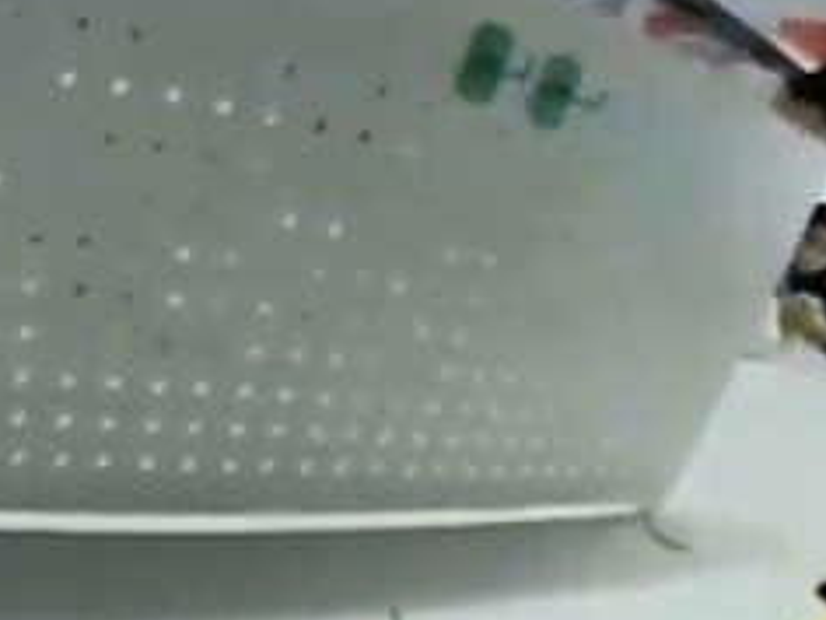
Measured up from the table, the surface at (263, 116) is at 25.8 cm.
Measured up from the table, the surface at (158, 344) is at 12.9 cm.
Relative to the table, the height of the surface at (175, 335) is 13.5 cm.
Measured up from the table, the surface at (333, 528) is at 0.0 cm.
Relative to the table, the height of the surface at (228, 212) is 20.6 cm.
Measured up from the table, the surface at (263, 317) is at 15.0 cm.
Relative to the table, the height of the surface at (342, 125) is 26.2 cm.
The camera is 30.6 cm above the table.
